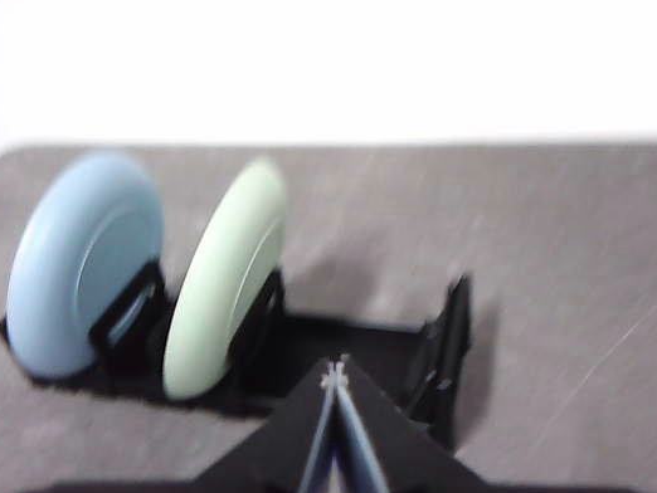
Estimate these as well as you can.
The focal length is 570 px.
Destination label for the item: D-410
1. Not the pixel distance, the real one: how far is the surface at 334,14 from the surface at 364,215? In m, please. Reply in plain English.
Around 0.279 m.
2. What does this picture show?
A light blue plate and a pale green plate stand in a black rack on a greyish-brown surface, with a gripper at the bottom edge.
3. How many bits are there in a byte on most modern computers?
Eight bits
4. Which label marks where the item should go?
The item should go to D-410.
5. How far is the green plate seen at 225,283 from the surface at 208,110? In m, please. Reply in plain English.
They're about 0.588 m apart.
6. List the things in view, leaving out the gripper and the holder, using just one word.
Plates
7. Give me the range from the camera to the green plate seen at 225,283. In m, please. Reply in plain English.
Close to 0.382 m.
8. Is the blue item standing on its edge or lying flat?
The blue item is standing on its edge.
